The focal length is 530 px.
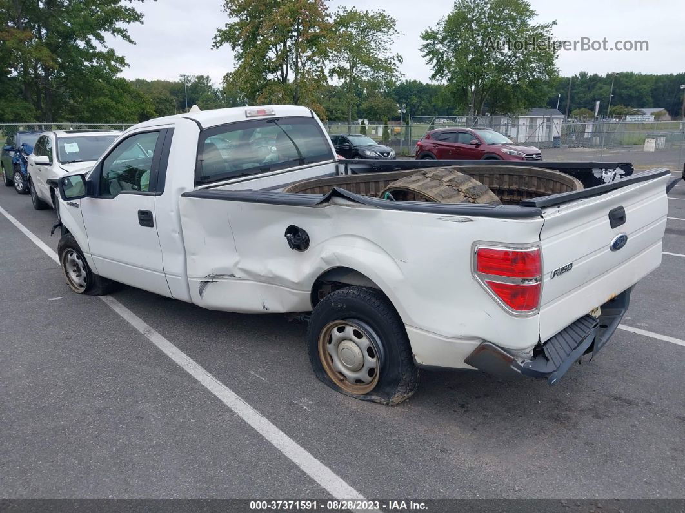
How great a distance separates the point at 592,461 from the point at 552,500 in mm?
438

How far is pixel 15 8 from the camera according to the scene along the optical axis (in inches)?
992

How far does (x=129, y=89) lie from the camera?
29812 millimetres

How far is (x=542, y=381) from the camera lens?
12.3 feet

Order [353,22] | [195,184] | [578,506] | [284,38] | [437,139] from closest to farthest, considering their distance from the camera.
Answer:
[578,506], [195,184], [437,139], [284,38], [353,22]

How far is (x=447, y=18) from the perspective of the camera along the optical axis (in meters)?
45.2

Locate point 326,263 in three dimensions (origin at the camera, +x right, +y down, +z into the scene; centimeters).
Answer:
(-10, 4, 335)

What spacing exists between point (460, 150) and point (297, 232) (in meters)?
16.5

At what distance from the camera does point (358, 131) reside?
3509cm

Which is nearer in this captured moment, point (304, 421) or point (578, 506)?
point (578, 506)

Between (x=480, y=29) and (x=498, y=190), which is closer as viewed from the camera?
(x=498, y=190)

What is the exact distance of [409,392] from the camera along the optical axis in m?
3.33

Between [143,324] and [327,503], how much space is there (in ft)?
9.91

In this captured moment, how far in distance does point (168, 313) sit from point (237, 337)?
1020mm

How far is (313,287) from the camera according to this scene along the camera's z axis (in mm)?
3635

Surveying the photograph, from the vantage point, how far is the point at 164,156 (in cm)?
428

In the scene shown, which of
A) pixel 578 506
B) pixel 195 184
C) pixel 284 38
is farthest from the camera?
pixel 284 38

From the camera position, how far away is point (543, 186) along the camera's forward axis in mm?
4430

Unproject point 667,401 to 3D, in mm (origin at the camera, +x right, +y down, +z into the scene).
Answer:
(2093, 929, 3424)

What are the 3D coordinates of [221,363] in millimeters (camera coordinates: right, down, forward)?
(-933, 826, 4109)

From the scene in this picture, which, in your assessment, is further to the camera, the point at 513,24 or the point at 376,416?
the point at 513,24

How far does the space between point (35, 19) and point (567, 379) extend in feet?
98.7

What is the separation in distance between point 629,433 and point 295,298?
2213 millimetres
